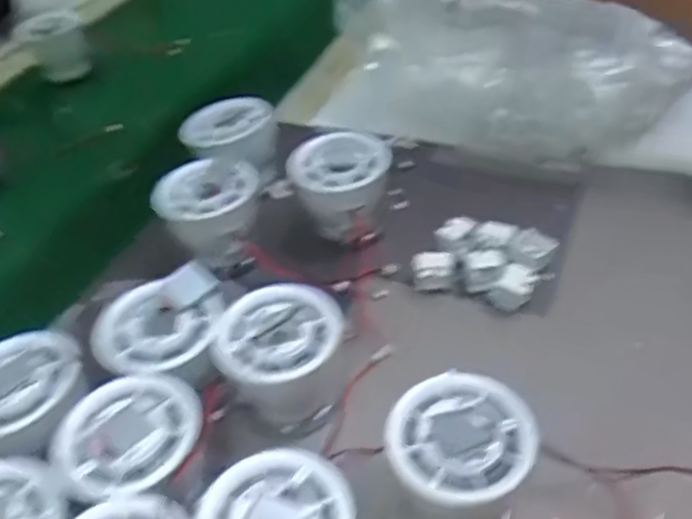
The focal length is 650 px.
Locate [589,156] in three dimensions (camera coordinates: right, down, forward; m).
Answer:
(0.170, -0.072, 0.457)

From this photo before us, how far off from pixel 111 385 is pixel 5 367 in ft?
0.182

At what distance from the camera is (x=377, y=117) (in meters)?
0.567

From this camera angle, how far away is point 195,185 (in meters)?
0.399

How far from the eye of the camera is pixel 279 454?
0.265m

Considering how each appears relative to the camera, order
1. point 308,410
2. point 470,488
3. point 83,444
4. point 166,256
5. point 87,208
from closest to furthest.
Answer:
point 470,488 → point 83,444 → point 308,410 → point 166,256 → point 87,208

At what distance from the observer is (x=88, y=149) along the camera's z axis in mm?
572

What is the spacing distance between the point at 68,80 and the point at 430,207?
0.443 meters

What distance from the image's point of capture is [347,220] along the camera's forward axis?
1.348 feet

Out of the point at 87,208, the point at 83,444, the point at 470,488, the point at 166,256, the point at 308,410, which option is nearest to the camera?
the point at 470,488

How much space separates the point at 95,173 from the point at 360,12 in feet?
0.839

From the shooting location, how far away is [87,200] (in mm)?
524

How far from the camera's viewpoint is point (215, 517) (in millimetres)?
249

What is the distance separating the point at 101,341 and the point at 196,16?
0.583 metres

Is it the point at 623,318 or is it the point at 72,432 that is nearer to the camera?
the point at 72,432

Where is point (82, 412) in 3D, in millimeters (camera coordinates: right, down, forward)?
(-116, 68, 289)

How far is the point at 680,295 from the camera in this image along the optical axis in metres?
0.455

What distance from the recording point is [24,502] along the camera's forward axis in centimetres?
26.0

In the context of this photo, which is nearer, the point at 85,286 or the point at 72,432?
the point at 72,432

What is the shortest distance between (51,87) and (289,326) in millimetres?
494

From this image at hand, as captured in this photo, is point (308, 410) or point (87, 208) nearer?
point (308, 410)

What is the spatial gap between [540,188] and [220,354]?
258mm

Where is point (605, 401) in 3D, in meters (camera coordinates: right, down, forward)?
(0.197, 0.108, 0.498)
